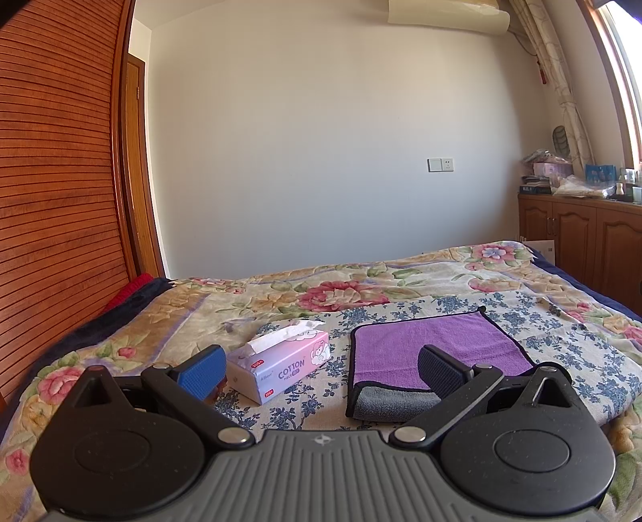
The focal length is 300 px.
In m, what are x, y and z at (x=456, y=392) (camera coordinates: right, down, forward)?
(0.040, 0.034, 0.078)

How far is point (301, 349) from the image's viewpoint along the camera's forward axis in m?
0.43

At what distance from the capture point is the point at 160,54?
4.899ft

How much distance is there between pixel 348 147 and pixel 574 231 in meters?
1.40

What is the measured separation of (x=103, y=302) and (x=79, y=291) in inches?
4.46

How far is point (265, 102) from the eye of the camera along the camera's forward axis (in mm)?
1610

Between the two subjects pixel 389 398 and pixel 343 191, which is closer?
pixel 389 398

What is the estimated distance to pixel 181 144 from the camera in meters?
1.69

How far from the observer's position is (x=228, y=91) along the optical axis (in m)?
1.59

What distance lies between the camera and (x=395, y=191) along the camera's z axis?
173.6 centimetres

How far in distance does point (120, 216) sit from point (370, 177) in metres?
1.38

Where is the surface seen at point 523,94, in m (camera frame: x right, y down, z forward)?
(1.420, -1.305, 1.458)

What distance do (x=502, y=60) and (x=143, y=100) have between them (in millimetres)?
2564

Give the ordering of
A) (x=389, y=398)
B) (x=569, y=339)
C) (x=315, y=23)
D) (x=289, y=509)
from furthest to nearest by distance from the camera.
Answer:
(x=315, y=23), (x=569, y=339), (x=389, y=398), (x=289, y=509)

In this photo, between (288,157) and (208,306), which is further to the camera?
(288,157)

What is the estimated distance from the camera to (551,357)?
14.26 inches

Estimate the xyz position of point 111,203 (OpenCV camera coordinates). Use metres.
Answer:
(-0.712, -0.251, 0.795)

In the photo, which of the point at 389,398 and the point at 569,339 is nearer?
the point at 389,398

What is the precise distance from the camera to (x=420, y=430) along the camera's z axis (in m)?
0.06

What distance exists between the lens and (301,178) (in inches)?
68.60

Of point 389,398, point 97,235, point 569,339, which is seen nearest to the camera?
point 389,398

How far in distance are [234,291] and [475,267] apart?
32.88 inches

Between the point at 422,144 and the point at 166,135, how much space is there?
1.69 meters
